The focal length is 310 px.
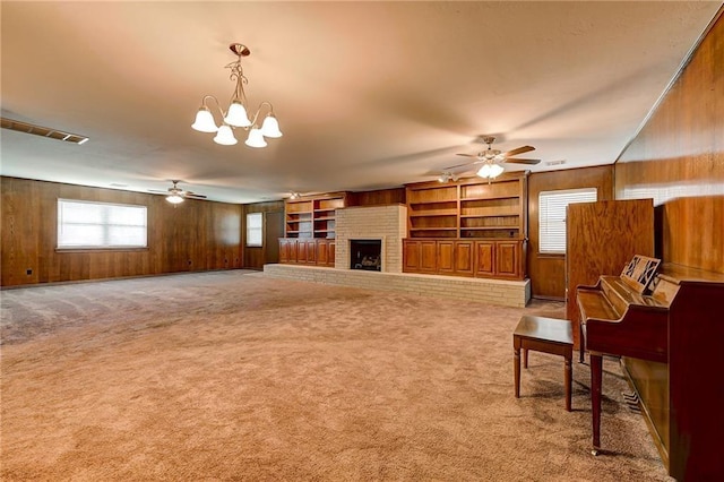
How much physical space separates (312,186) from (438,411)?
264 inches

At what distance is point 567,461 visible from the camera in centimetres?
165

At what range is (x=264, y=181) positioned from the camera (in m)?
7.37

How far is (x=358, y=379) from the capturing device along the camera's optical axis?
2605 millimetres

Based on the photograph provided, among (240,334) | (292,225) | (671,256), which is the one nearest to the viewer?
(671,256)

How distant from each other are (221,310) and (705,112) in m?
5.72

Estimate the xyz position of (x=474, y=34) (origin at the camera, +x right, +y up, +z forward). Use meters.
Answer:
(0.72, 1.33, 2.00)

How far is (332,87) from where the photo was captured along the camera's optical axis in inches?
106

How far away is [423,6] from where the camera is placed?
1.75 m

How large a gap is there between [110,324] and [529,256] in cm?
724

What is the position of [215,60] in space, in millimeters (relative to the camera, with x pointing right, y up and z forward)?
(-1077, 1326, 2291)

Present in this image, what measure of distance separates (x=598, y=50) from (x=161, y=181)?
27.0ft

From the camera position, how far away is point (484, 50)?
2.17m

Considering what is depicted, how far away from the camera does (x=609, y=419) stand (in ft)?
6.74

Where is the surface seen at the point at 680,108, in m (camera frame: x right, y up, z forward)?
(2.45, 1.02, 2.39)

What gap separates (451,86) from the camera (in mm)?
2699

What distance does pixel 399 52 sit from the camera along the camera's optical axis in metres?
2.20

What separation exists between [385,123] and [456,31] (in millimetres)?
1648

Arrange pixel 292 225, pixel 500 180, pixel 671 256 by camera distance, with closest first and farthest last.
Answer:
pixel 671 256 < pixel 500 180 < pixel 292 225

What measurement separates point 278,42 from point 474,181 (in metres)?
5.63

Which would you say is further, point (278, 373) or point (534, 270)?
point (534, 270)

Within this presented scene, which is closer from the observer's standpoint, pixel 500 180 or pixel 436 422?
pixel 436 422

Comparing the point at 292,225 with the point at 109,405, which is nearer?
the point at 109,405
